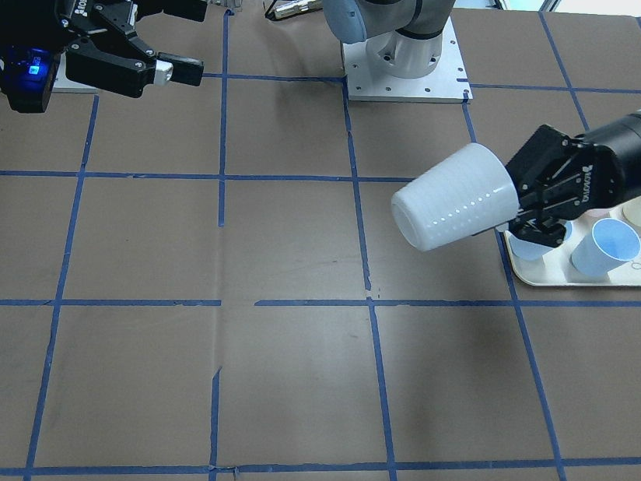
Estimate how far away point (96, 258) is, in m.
0.879
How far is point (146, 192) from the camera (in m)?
0.946
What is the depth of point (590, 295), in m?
0.889
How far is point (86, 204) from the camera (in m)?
0.934
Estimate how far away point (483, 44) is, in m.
1.164
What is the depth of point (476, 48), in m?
1.160
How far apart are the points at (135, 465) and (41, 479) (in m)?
0.122
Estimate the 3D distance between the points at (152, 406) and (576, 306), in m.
0.682
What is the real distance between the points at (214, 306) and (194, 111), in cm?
39.4
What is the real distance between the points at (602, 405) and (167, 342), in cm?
65.0
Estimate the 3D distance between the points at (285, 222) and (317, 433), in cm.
34.3
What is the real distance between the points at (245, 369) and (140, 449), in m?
0.180
